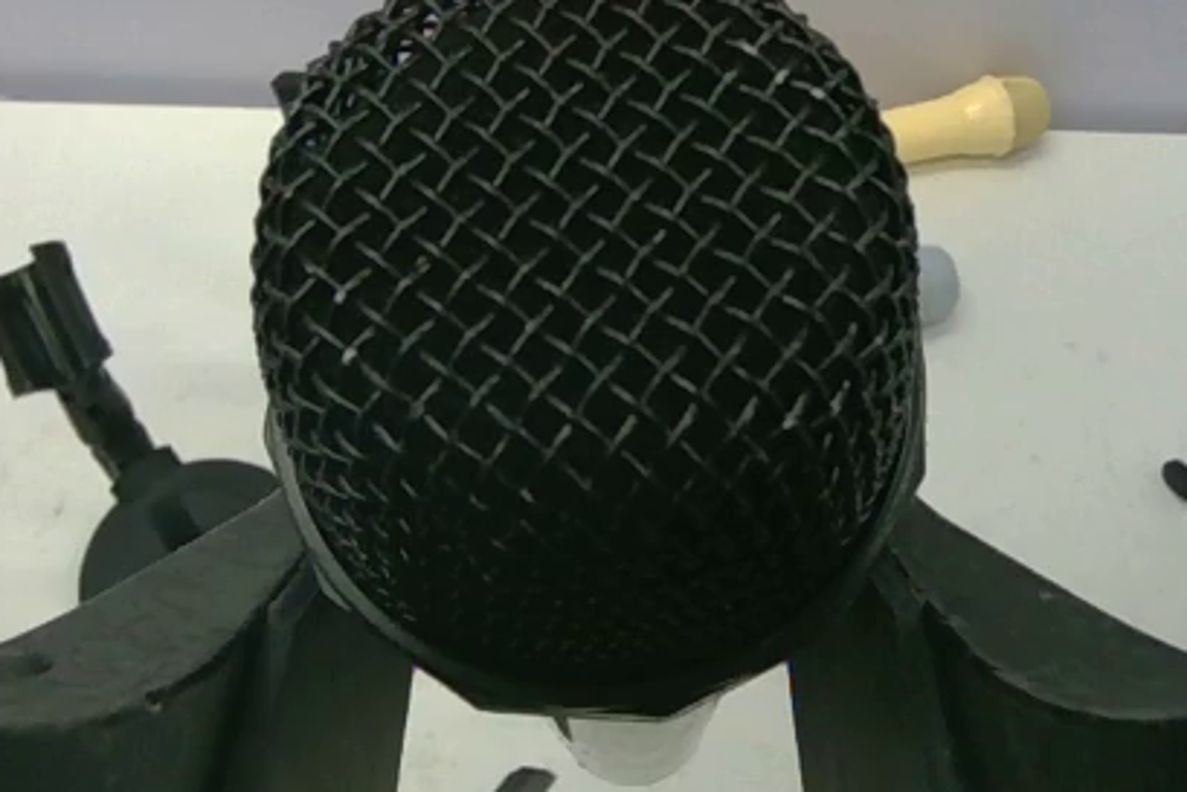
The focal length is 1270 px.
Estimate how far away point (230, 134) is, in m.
0.79
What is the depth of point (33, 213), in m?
0.75
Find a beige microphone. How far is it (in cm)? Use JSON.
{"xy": [979, 123], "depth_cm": 76.2}
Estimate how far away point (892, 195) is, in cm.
9.0
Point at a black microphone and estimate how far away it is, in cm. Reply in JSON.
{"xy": [593, 355], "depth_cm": 8.3}
